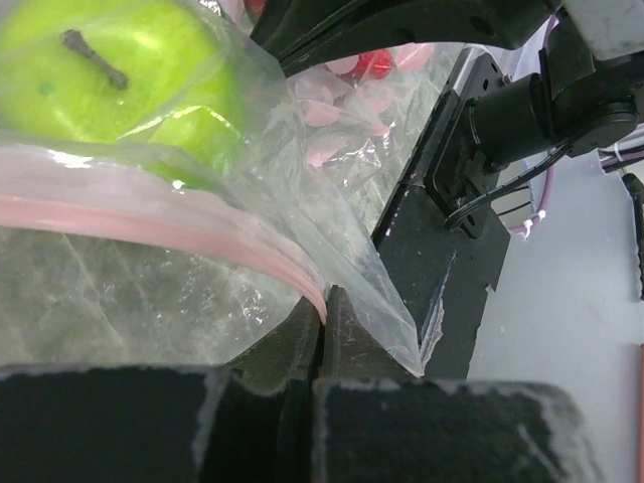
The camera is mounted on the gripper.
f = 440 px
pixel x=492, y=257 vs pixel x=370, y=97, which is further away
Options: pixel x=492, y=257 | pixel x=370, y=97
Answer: pixel x=492, y=257
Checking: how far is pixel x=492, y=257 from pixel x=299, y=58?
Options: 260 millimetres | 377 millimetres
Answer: 260 millimetres
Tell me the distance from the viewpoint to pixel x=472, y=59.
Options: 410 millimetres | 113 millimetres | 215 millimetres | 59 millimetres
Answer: 410 millimetres
